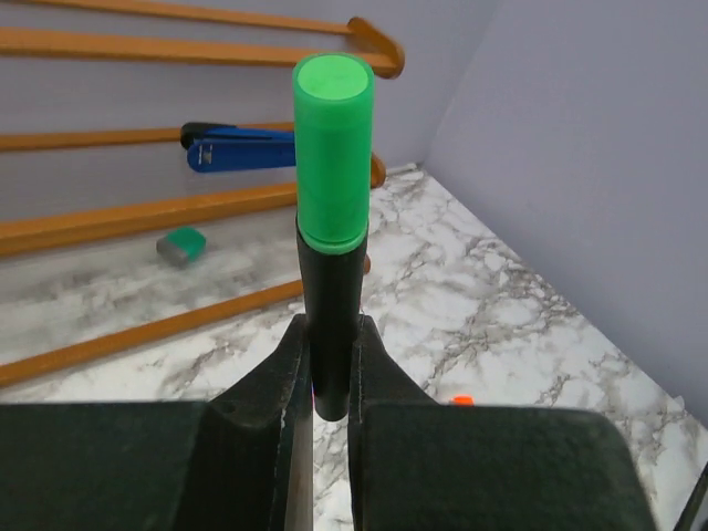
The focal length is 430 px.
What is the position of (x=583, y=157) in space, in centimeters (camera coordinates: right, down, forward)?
(39.3, -19.7, 74.9)

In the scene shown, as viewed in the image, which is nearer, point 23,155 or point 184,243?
point 23,155

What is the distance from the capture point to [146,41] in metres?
0.355

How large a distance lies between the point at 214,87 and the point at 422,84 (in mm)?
429

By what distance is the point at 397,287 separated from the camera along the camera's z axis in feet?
2.232

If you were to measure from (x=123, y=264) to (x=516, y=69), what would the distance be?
0.738m

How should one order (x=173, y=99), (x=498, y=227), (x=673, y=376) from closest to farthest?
1. (x=173, y=99)
2. (x=673, y=376)
3. (x=498, y=227)

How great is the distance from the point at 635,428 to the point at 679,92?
49.8 centimetres

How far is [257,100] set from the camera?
0.578 metres

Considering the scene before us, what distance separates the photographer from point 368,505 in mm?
30

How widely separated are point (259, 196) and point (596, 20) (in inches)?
24.08

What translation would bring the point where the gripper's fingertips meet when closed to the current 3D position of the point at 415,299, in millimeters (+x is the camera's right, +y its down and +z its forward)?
(96, 25, 526)

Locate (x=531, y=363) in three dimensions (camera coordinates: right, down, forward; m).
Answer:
(0.265, 0.141, 0.658)

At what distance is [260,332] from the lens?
545mm

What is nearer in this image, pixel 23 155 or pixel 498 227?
pixel 23 155

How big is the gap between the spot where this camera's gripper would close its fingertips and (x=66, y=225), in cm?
34.8

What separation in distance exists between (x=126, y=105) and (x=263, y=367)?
0.495 meters

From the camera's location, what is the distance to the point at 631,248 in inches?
28.73

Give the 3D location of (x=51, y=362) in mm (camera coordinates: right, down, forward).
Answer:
(-299, 89, 419)

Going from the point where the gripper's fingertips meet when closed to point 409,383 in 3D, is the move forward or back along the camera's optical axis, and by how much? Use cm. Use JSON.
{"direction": "back", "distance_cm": 6.0}

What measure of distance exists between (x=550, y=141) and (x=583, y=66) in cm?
12.7

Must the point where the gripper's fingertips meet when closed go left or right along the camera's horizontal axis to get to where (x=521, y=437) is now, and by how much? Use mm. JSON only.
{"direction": "right", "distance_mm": 19}

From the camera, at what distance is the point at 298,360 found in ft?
0.340

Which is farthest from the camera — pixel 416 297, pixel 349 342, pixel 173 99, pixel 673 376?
pixel 673 376

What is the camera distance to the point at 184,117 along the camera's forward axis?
1.741 ft

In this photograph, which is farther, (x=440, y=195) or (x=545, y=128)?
(x=440, y=195)

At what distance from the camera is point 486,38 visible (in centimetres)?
82.0
